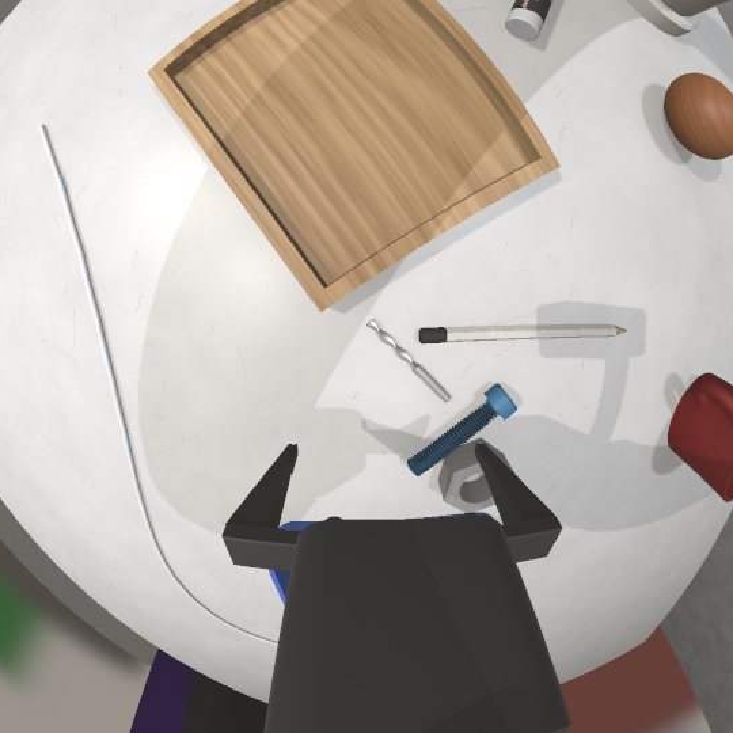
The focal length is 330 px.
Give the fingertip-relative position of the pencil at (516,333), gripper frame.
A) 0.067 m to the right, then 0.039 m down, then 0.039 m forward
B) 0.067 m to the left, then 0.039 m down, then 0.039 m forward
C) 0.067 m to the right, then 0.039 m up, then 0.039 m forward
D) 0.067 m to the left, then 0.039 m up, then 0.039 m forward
C
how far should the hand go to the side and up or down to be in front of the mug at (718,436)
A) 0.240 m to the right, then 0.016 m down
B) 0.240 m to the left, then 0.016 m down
A
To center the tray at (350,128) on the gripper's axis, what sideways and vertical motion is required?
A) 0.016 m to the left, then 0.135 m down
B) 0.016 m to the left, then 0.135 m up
B
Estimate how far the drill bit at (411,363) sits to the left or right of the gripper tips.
0.014 m to the right
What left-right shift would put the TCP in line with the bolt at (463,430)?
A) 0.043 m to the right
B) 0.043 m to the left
A
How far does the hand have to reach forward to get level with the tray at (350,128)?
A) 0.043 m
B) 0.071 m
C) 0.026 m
A
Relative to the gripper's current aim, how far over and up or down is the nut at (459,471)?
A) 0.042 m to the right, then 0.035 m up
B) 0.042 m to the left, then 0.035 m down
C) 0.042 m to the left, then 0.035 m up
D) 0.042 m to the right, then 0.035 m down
D
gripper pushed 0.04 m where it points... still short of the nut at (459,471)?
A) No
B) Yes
A
